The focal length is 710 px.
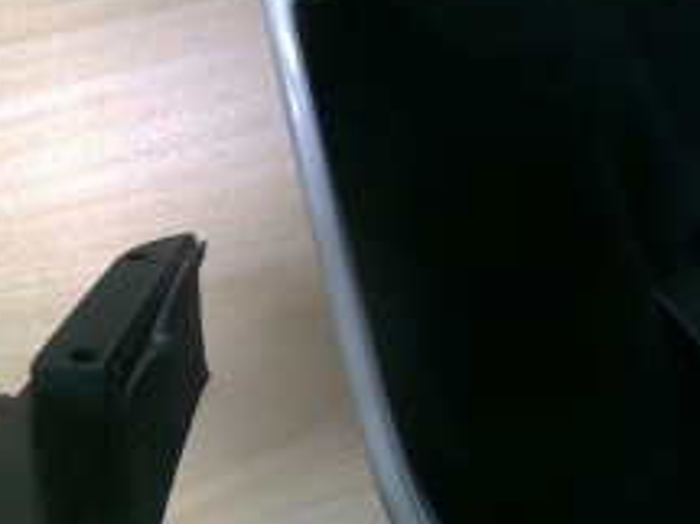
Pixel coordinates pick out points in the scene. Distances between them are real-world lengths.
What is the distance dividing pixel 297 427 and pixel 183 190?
0.188 ft

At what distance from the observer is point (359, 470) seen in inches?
6.16

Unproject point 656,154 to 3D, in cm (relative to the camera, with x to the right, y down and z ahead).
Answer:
(3.6, -1.3, 8.5)

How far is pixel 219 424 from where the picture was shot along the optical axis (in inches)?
6.09

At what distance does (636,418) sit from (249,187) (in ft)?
0.322

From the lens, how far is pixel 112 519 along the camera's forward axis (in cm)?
7.1

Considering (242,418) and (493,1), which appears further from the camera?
(242,418)

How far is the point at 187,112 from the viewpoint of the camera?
14.8 centimetres

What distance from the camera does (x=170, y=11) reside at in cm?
14.6

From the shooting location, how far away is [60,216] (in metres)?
0.149

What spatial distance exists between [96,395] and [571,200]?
2.19 inches

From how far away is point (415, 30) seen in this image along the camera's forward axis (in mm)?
78

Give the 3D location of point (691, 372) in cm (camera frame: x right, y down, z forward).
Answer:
(3.6, 1.2, 7.6)

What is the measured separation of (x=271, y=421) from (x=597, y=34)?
10.7 cm

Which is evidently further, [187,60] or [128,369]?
[187,60]

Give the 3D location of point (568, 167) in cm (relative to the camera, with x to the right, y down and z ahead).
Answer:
(2.5, -1.1, 8.1)

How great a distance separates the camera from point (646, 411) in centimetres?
7.1

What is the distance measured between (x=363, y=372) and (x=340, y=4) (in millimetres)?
41

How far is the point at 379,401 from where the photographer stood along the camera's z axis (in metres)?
0.076

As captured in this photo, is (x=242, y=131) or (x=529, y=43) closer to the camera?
(x=529, y=43)
